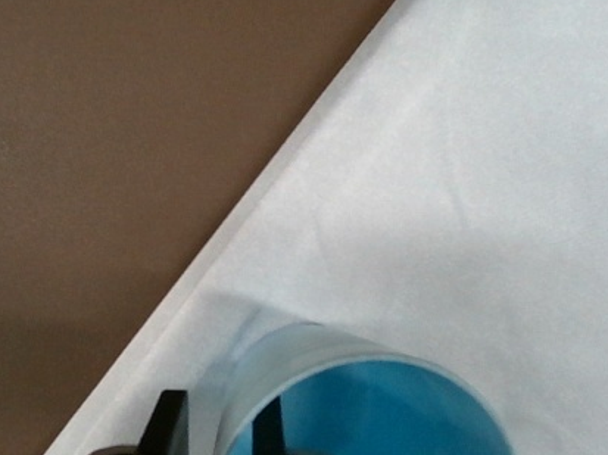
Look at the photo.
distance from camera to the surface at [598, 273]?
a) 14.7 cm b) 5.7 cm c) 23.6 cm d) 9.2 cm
c
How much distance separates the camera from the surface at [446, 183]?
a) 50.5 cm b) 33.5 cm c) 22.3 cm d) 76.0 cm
c
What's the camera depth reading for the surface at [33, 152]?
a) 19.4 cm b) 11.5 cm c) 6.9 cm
a
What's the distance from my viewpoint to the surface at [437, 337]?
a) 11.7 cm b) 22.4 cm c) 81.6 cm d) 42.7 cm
b
